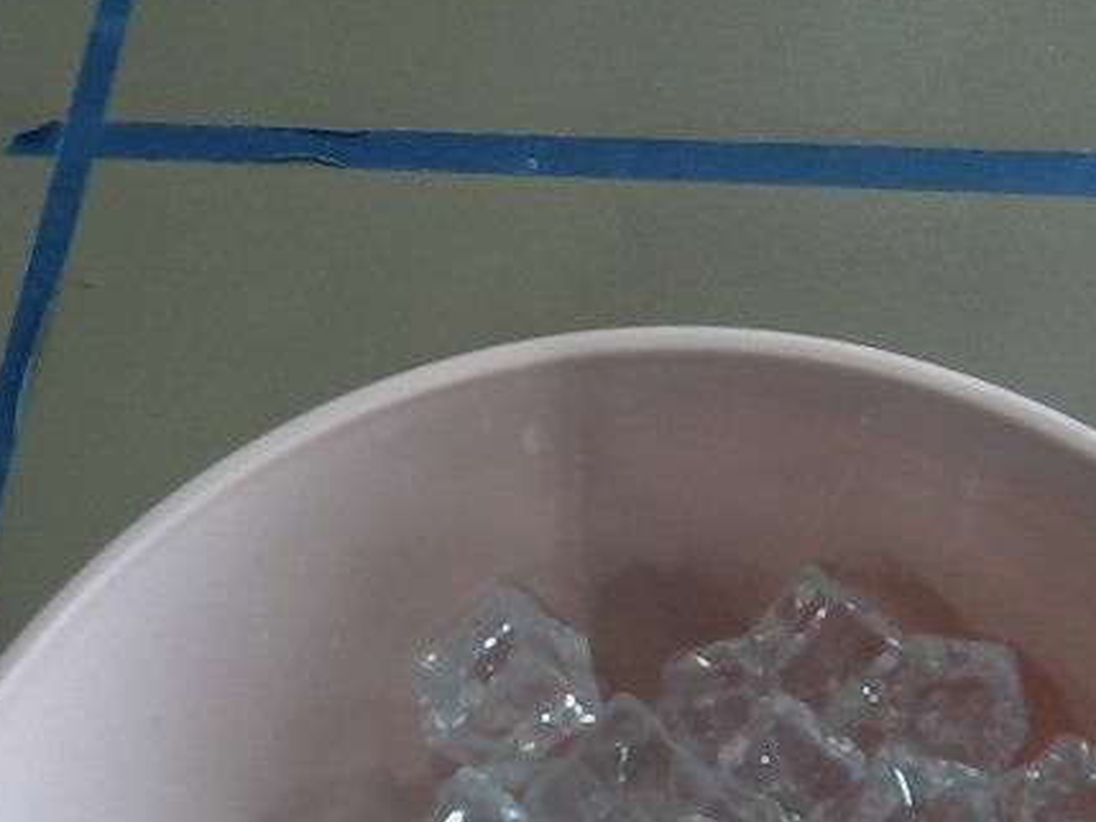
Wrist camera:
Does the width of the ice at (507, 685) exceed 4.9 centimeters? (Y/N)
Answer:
N
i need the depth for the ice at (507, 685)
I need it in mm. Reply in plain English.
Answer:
The ice at (507, 685) appears at a camera distance of 198 millimeters.
